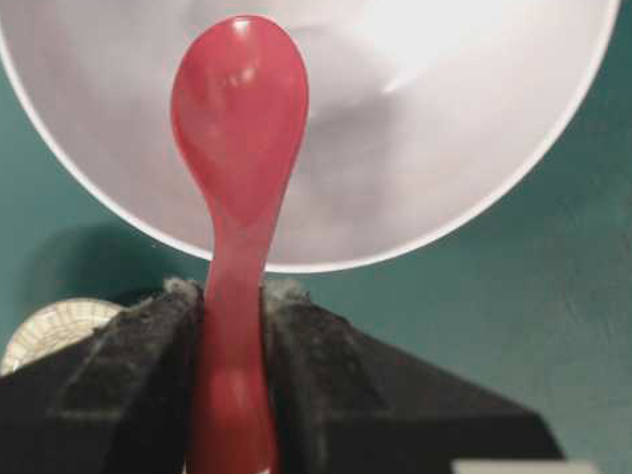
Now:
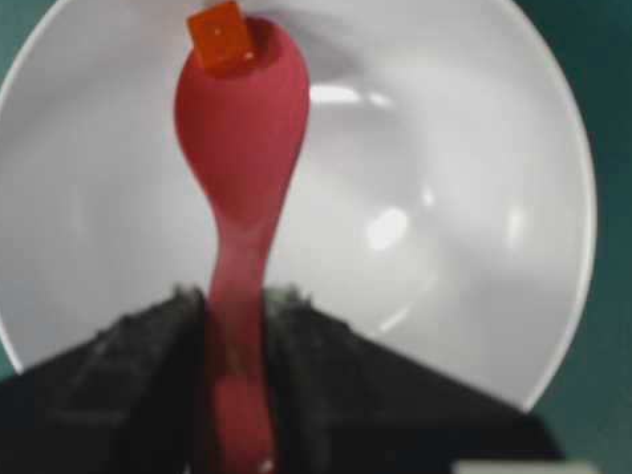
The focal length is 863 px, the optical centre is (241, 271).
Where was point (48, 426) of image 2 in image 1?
on the gripper
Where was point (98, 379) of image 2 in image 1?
on the gripper
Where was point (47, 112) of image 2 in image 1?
out of view
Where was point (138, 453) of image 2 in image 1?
on the gripper
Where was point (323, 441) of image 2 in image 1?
on the gripper
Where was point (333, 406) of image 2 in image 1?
on the gripper
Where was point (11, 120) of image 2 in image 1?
out of view
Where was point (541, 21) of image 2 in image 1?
out of view
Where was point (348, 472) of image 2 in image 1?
on the gripper
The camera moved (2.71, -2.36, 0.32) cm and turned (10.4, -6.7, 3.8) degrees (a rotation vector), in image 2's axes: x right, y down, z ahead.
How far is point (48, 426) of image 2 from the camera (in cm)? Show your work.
Match in image 1: it moves with the camera, so can't triangulate
Depth by eye ≈ 8.5 cm
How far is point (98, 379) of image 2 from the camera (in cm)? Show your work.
Match in image 1: it moves with the camera, so can't triangulate
Depth by eye ≈ 10.1 cm
